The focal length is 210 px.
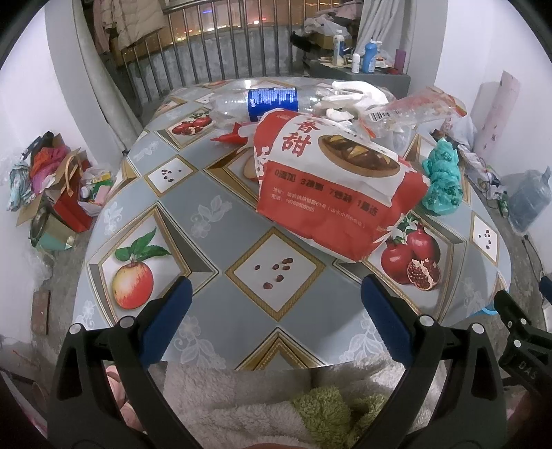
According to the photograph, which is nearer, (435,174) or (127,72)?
(435,174)

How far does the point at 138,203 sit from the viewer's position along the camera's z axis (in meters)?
0.245

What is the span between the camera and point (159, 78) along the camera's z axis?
1711 mm

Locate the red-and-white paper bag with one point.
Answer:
(331, 179)

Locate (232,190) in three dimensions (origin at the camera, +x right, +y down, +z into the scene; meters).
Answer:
(-0.056, -0.036, 0.255)

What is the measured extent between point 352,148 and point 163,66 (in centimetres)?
253.9

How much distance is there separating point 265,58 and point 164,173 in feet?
7.537

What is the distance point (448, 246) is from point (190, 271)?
11.42 inches

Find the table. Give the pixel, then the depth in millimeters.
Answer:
(220, 311), 169 millimeters

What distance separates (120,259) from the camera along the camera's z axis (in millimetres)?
194

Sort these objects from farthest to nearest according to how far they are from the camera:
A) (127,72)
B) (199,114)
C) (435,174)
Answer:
(127,72) > (199,114) > (435,174)

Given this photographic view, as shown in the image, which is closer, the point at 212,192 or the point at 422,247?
the point at 422,247

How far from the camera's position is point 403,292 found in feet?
0.548

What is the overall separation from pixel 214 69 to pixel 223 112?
2195mm

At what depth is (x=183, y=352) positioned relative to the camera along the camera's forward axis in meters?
0.145

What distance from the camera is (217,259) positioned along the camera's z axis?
0.201m

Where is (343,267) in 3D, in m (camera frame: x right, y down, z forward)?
(0.062, 0.045, 0.189)

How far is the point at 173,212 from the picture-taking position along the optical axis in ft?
0.775

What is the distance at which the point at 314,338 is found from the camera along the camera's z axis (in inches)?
6.04

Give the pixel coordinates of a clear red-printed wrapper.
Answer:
(414, 110)
